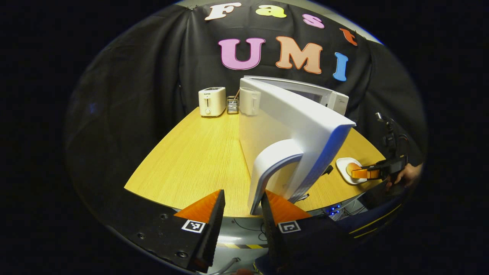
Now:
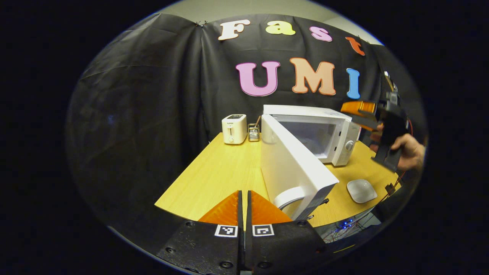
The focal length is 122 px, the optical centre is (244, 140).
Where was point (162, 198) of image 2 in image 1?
[131, 179]
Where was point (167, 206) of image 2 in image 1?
[136, 188]
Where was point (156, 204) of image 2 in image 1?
[125, 186]
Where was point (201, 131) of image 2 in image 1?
[177, 106]
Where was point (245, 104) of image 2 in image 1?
[224, 78]
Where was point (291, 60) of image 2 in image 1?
[277, 38]
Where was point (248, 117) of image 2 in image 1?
[227, 90]
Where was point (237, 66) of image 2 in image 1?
[220, 42]
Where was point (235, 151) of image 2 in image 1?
[212, 124]
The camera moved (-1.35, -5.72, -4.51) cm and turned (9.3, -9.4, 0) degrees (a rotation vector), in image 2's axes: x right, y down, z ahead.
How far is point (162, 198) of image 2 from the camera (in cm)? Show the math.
In image 1: (131, 179)
Lens distortion: too large to triangulate
Estimated depth ≈ 31.0 cm
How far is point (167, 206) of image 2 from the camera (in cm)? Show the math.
In image 1: (136, 188)
Lens distortion: too large to triangulate
Estimated depth ≈ 28.0 cm
